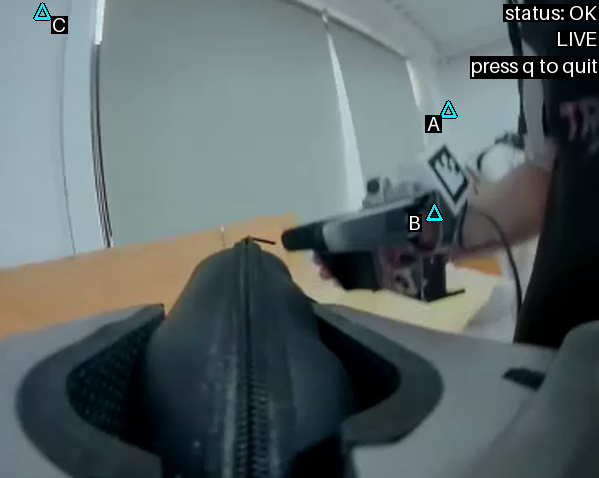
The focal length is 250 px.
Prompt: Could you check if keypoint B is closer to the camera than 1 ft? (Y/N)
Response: Y

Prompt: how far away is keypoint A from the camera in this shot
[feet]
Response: 9.7

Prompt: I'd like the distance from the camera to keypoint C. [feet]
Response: 1.1

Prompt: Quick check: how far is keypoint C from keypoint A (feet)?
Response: 13.4

